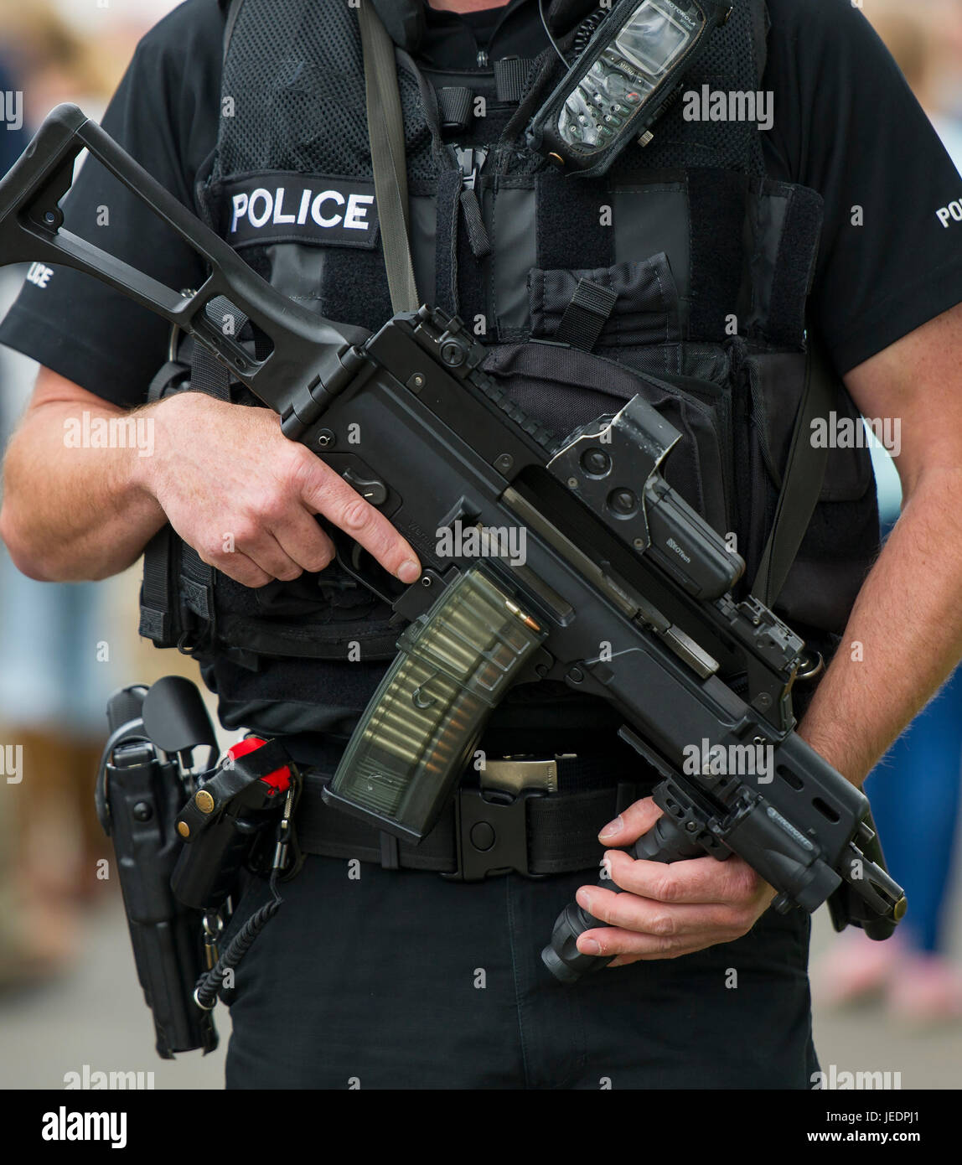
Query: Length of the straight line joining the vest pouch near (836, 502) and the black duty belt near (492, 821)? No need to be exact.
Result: Best guess: 1 ft.
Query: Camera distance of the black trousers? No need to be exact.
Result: It's roughly 4 ft from the lens.
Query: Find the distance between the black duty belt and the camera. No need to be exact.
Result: About 4 ft.
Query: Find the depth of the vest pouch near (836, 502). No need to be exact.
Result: Close to 4 ft.
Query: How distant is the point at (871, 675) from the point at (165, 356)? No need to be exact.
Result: About 2 ft, straight-line.
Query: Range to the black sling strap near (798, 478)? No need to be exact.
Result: That's 4 ft.
